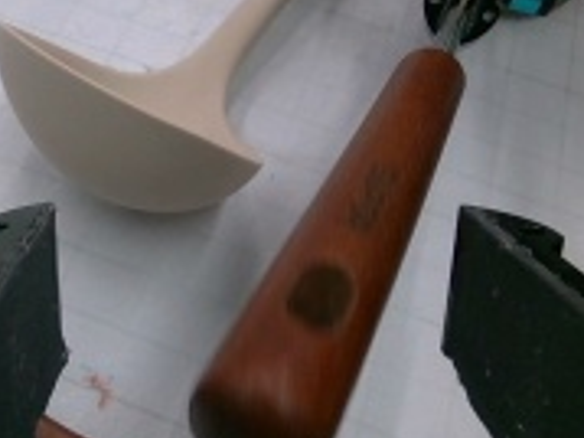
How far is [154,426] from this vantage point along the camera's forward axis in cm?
19.0

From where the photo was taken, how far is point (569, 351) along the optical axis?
0.268 ft

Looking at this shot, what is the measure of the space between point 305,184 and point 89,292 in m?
0.082

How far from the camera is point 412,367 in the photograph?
21.6 cm

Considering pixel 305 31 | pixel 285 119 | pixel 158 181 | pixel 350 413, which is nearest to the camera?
pixel 158 181

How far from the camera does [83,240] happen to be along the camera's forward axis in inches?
8.42

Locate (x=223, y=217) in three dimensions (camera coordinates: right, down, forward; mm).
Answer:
(-23, -1, 229)

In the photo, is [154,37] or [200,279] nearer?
[200,279]

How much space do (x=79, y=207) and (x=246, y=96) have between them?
0.076m

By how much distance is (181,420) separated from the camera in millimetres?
192

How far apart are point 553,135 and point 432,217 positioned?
6.6 centimetres

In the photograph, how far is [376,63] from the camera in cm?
28.1

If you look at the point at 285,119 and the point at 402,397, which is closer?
the point at 402,397

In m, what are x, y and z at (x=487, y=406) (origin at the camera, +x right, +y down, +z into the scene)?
(0.025, 0.025, 0.098)

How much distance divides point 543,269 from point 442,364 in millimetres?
137

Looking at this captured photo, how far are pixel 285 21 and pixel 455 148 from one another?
8.3cm

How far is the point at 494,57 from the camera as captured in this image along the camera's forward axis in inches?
11.68

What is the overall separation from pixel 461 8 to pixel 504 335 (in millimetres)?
170

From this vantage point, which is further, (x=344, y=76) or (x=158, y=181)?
(x=344, y=76)

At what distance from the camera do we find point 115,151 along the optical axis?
179 millimetres

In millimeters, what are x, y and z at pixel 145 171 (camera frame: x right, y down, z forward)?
(-39, -12, 182)

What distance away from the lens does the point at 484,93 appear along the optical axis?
0.284 m

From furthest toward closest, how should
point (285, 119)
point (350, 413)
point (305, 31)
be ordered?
point (305, 31) → point (285, 119) → point (350, 413)
